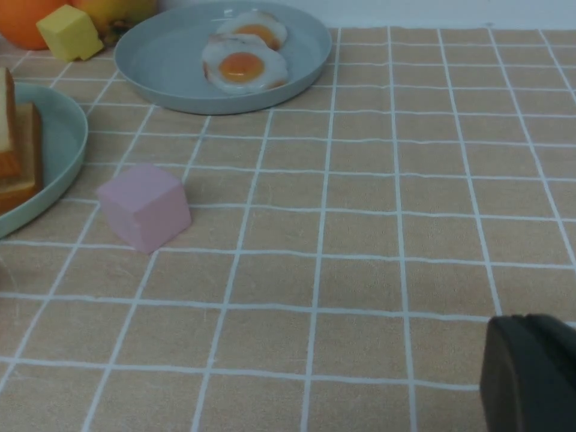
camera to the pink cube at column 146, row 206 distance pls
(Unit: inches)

Roughly 12.0 inches.

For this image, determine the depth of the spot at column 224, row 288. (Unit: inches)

Roughly 11.8 inches.

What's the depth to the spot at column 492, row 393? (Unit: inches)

Roughly 4.0 inches.

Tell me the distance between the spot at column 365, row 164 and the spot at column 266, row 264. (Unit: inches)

Roughly 4.4 inches.

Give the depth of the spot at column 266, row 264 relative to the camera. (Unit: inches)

Roughly 12.3 inches.

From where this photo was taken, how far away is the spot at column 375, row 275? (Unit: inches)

Roughly 11.9 inches.

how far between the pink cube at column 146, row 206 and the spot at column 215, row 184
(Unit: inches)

Roughly 2.8 inches.

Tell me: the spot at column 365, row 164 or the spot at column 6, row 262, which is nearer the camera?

The spot at column 6, row 262.

